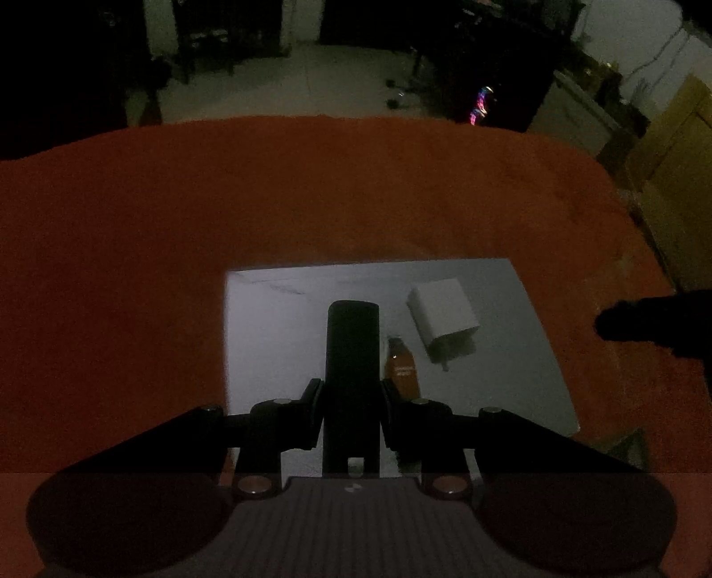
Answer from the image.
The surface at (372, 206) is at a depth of 18 inches.
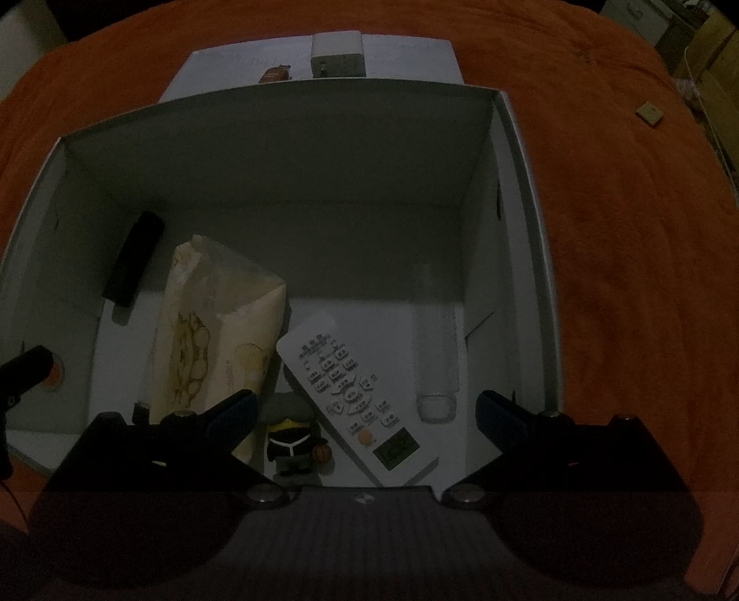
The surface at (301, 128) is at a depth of 8 inches.
